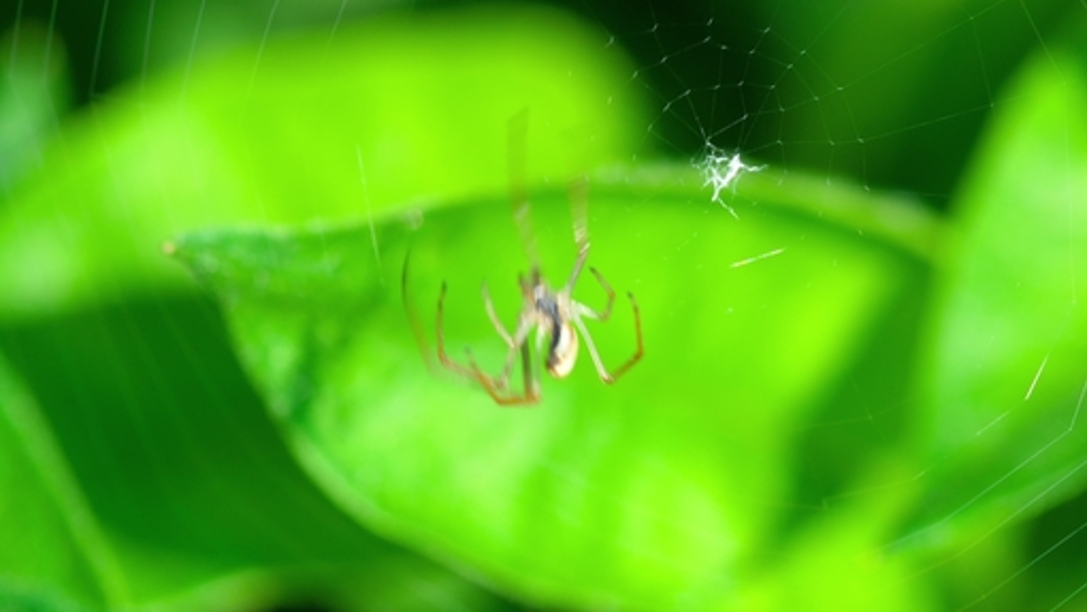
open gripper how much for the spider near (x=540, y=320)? 0.014 m.
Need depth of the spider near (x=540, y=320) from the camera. 0.107 m.
